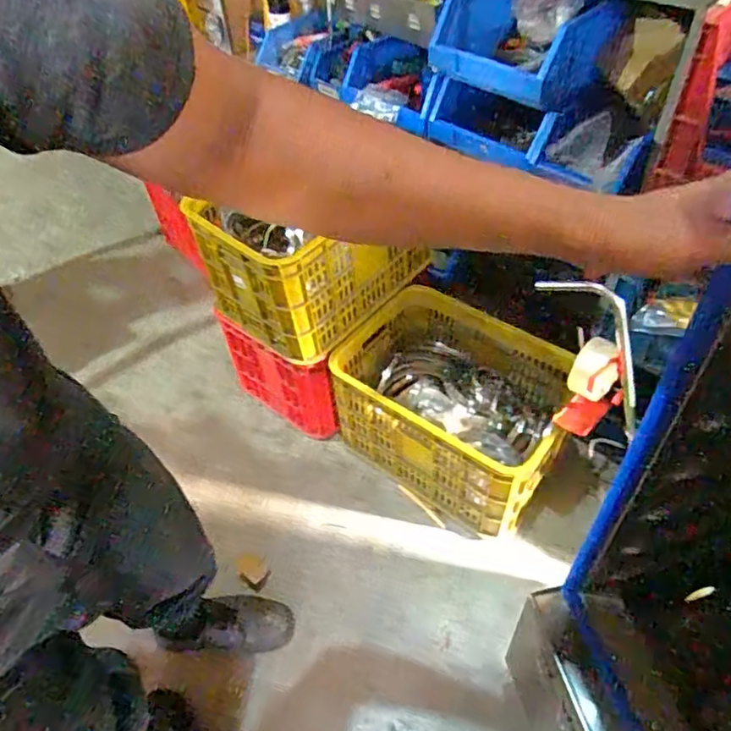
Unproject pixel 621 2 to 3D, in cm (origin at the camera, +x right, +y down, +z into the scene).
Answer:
(45.8, -65.0, 105.2)

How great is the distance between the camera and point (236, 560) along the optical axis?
139.2 cm

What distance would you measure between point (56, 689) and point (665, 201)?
79.1 cm

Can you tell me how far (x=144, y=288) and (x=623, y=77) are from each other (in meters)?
1.675

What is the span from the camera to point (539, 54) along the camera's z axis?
1274 millimetres

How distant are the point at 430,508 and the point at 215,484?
0.582 metres

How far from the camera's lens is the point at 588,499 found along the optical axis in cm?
147.3

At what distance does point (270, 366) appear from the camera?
1514 millimetres

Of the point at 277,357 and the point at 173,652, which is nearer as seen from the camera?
the point at 173,652

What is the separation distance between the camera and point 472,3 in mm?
1398

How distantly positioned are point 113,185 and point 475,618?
2.164 meters

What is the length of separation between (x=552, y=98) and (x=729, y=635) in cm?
105.1

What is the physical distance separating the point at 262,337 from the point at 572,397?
28.30 inches

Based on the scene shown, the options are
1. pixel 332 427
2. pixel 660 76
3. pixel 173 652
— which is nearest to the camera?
pixel 660 76

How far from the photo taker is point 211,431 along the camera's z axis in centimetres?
169.8

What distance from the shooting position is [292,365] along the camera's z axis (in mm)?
1420

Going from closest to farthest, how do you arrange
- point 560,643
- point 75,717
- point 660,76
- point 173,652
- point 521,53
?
point 75,717 < point 560,643 < point 660,76 < point 173,652 < point 521,53

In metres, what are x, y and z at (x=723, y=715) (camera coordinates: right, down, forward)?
(0.414, 0.404, 0.680)

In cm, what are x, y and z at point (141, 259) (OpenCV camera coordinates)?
(-87.2, -41.4, 229.3)

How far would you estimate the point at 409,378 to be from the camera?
4.890ft

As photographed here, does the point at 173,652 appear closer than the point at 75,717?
No

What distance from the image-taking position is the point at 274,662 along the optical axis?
48.72 inches

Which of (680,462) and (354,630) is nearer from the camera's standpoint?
(680,462)
